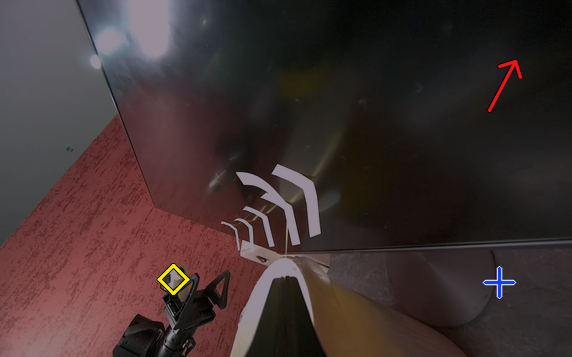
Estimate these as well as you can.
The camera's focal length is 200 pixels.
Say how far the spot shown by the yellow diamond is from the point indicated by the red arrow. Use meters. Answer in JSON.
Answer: {"estimate_m": 0.595}
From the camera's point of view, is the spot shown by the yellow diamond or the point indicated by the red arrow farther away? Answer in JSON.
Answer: {"estimate": "spot shown by the yellow diamond"}
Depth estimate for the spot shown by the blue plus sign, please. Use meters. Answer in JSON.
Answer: {"estimate_m": 0.302}
